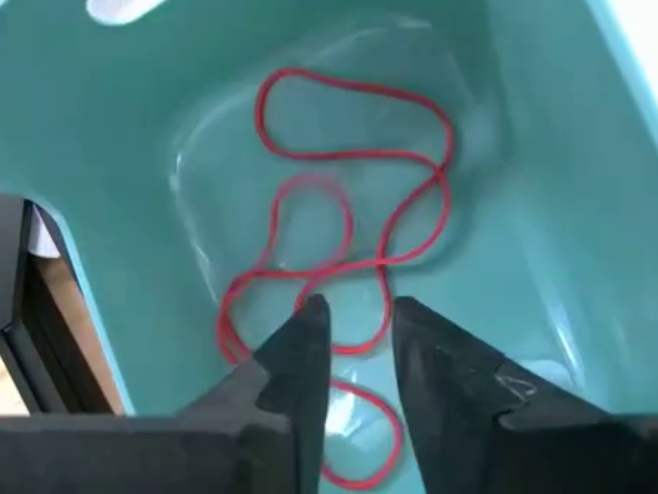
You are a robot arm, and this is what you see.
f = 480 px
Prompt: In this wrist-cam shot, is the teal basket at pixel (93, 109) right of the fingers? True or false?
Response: false

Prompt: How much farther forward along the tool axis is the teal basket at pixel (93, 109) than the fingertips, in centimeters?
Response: 5.1 centimeters

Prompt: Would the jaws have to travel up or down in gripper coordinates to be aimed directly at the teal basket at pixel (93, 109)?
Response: up

